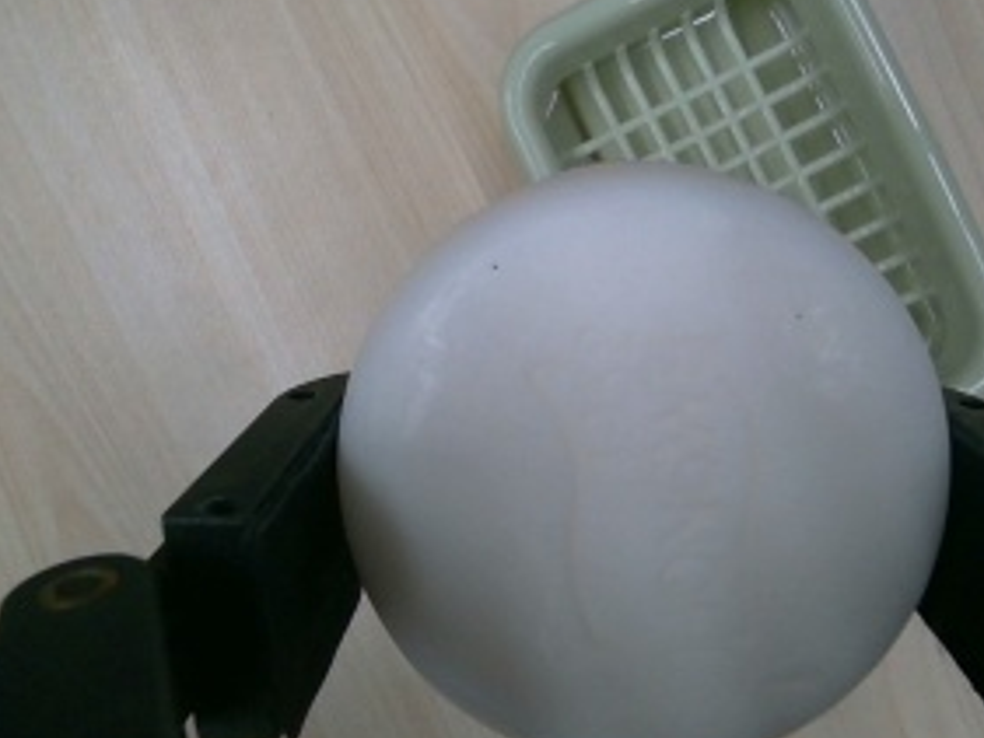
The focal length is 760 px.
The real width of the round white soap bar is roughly 6.0 cm.
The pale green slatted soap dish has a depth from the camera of 18.5 cm.
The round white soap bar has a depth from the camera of 7.0 cm.
